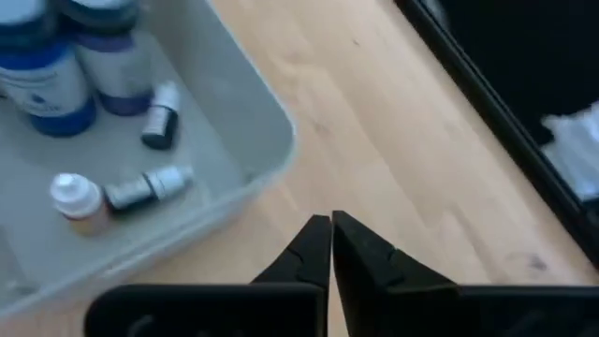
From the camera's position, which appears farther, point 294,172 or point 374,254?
point 294,172

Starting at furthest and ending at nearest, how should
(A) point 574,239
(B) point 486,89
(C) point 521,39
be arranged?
(C) point 521,39
(B) point 486,89
(A) point 574,239

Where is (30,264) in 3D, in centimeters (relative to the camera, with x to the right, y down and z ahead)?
(-13.7, 4.7, 15.3)

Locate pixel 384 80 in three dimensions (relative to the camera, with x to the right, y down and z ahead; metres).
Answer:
(0.084, -0.091, 0.307)

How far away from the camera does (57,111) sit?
164 mm

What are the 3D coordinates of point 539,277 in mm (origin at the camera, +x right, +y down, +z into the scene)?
(208, 93, 263)

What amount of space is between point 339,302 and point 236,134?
0.13m

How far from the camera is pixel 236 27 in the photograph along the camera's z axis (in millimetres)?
271

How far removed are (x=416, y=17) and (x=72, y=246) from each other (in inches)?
15.79

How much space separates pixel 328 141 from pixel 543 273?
8.78 inches

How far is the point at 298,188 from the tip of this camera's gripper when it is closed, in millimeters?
115

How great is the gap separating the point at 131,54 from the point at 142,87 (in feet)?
0.09

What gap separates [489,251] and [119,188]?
28.5 centimetres

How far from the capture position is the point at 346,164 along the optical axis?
0.25 meters

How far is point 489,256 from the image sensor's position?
0.25 meters

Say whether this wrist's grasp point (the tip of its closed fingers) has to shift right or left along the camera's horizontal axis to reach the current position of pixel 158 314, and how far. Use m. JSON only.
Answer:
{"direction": "left", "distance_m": 0.028}

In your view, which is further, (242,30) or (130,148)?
(242,30)

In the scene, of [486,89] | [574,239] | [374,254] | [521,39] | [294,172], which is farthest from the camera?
[521,39]

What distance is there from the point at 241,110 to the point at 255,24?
0.14 meters

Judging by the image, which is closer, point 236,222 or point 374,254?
point 374,254

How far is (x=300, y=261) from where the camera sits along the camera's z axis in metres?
0.07

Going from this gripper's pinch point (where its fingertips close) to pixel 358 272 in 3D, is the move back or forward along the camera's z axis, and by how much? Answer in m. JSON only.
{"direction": "back", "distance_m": 0.036}

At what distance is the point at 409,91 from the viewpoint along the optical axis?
1.023 feet

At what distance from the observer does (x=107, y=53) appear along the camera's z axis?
0.16m

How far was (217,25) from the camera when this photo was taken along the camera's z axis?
165 millimetres

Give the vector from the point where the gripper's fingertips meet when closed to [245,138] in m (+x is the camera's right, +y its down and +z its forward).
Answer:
(-0.045, -0.039, 0.081)

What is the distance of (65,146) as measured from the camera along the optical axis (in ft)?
0.60
